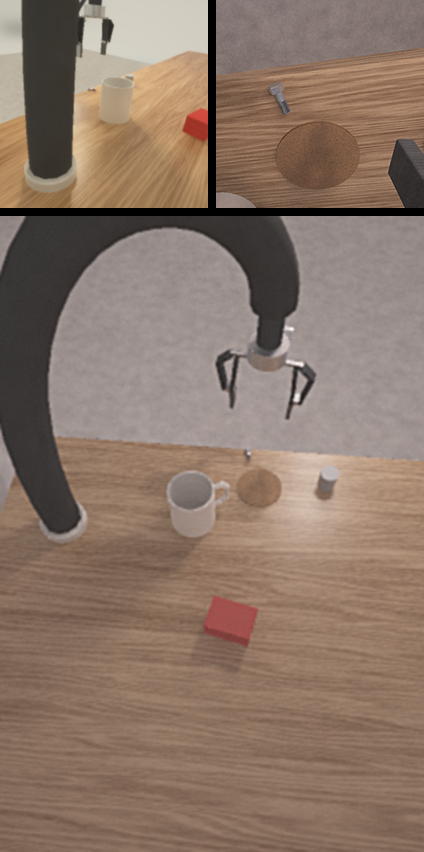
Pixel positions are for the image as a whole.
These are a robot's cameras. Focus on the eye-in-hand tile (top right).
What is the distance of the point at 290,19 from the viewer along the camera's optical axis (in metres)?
1.084

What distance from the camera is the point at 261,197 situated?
11.83 inches

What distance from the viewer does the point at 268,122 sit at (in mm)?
253

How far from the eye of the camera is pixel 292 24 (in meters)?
1.094

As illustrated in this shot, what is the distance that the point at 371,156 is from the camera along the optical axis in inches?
11.14

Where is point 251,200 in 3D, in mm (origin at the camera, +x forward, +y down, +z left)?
(302, 122, 86)

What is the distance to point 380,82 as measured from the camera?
243 millimetres

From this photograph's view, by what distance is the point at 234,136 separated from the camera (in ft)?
0.843

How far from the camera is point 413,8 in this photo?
1.114m
